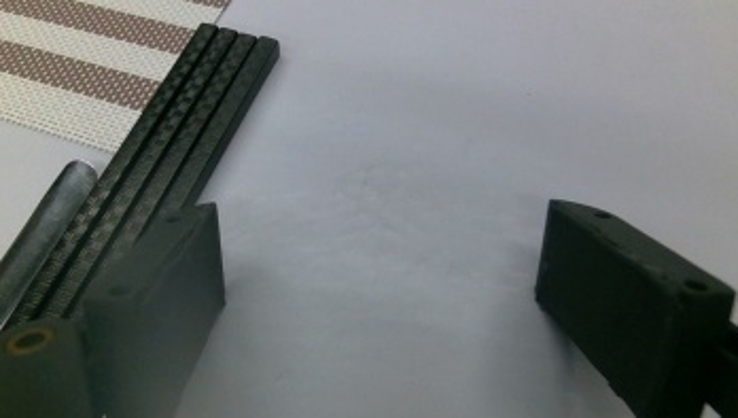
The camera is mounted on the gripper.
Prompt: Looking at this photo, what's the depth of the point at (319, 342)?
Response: ~9.9 cm.

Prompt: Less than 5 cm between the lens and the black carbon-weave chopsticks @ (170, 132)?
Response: Nope.

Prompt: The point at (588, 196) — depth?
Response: ~12.0 cm.

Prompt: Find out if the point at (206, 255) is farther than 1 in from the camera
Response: Yep.

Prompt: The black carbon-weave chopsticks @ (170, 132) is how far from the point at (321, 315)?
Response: ~6.1 cm.

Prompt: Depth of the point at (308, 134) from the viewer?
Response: ~12.4 cm.

